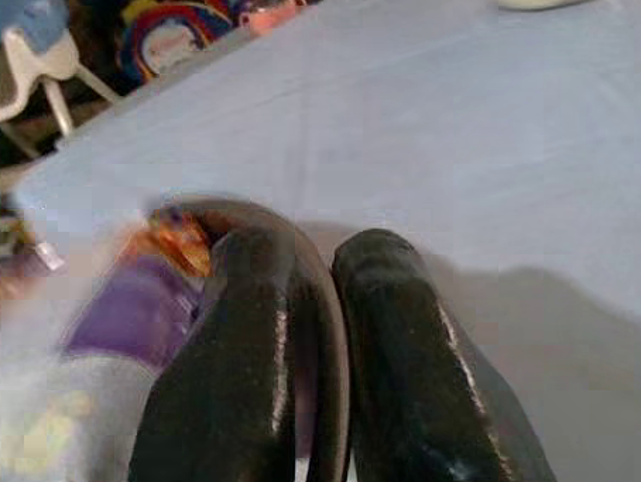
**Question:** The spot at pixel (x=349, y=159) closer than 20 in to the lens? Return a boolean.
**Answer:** true

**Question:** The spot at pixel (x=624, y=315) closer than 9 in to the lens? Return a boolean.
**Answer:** true

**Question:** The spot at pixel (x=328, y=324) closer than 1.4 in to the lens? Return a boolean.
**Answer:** false

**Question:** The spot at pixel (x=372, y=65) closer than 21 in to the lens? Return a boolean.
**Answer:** true

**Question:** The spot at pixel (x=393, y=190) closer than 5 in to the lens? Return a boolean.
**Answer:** false

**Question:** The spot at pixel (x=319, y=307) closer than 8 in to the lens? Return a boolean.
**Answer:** true

